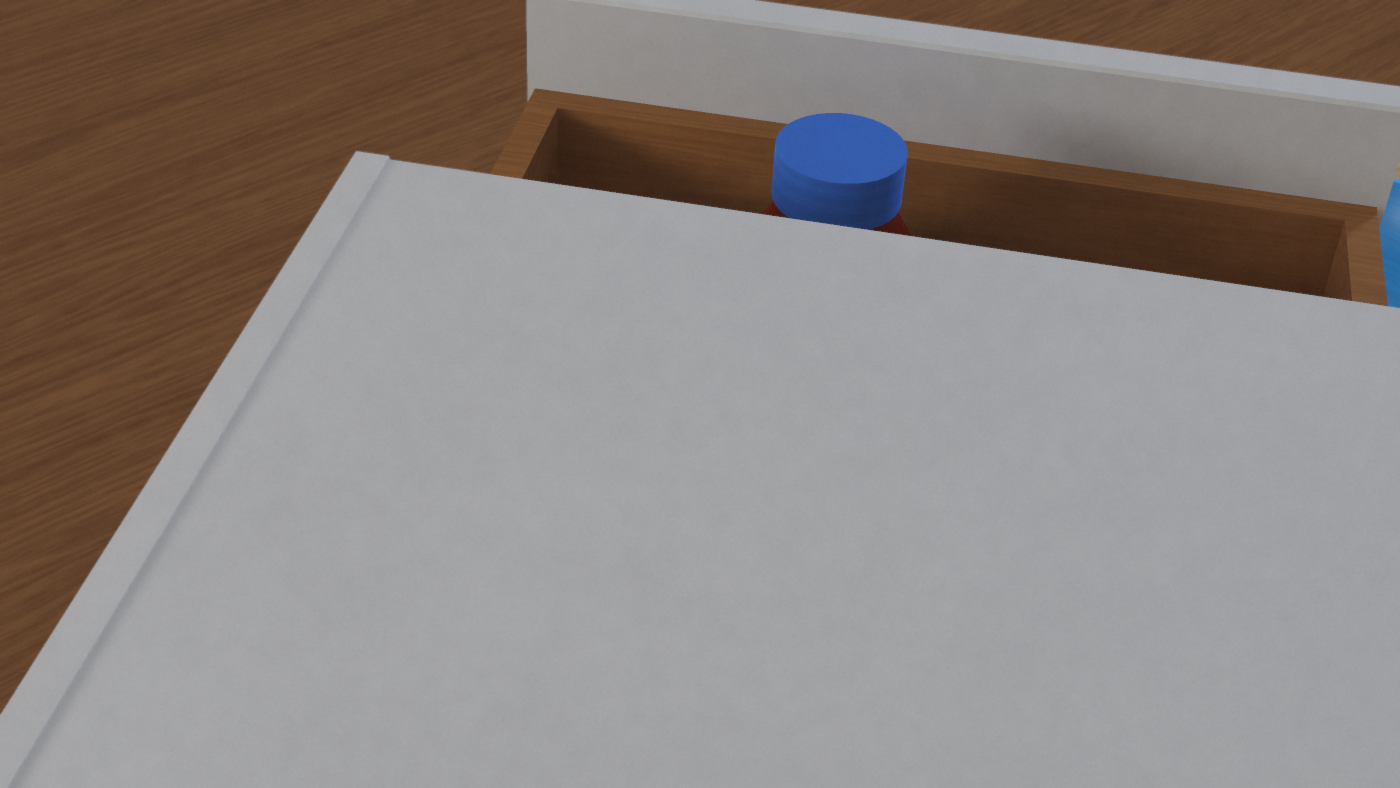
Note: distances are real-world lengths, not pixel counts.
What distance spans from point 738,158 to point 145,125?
7.451 ft

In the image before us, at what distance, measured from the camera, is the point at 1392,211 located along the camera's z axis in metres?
0.933

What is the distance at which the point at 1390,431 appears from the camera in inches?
14.54

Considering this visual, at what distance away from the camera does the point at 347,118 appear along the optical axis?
2679 millimetres

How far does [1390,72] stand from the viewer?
2895mm

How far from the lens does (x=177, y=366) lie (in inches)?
88.91

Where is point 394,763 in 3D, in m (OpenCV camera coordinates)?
(-0.045, 0.054, 0.299)

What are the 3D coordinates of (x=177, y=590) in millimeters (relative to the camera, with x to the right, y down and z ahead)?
(-83, 31, 325)

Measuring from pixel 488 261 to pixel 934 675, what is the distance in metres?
0.133

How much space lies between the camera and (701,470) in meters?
0.353

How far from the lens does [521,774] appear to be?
11.74 inches

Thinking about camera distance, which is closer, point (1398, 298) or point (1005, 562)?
point (1005, 562)

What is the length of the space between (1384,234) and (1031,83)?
500mm

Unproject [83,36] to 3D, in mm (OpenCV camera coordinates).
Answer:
(-854, -495, 2816)

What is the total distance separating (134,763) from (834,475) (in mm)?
127

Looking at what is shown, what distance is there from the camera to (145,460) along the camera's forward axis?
2134 mm

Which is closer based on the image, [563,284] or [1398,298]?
[563,284]

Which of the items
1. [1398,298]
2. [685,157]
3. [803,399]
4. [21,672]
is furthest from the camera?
[21,672]

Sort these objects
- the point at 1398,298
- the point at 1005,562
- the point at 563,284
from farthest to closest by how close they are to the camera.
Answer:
the point at 1398,298, the point at 563,284, the point at 1005,562

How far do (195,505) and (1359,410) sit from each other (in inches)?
8.23

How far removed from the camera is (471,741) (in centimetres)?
30.3

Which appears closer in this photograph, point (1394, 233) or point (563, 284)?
point (563, 284)

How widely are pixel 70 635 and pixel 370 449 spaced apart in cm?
6.2
